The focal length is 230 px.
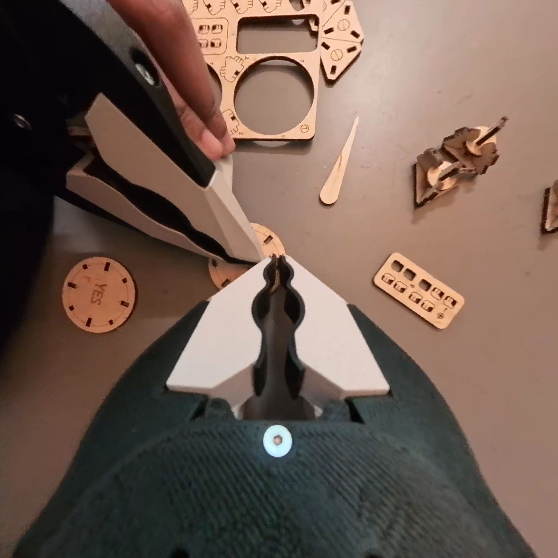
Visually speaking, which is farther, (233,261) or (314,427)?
(233,261)

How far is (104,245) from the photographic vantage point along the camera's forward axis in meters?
0.17

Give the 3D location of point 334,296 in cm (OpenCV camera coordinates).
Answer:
(2.3, 0.7, 9.9)

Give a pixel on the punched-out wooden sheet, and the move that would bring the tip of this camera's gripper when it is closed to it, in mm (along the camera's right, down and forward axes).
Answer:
[271,75], offset (-5, -124, 7)

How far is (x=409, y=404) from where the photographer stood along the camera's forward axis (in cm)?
6.1

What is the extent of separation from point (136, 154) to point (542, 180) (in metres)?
0.23

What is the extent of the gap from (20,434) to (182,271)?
16.5 cm

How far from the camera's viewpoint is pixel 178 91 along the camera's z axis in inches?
3.91

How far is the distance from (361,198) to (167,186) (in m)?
0.12

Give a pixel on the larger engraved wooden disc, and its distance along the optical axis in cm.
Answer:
(99, 294), 16.3 cm

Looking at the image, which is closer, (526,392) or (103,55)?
(103,55)

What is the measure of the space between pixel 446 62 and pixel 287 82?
0.335ft

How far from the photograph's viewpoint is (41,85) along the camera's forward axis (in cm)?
7.1

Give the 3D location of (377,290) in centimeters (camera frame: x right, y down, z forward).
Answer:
(6.4, 0.7, 15.3)

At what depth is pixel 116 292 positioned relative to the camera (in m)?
0.16

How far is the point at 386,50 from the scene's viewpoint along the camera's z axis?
154mm

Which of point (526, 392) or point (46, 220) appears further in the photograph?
point (46, 220)

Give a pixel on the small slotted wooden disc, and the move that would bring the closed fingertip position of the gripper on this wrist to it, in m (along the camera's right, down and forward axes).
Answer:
[268,241], offset (-0.007, -0.011, 0.005)

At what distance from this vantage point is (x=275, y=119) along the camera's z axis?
0.522ft

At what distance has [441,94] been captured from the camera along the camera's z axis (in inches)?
5.93
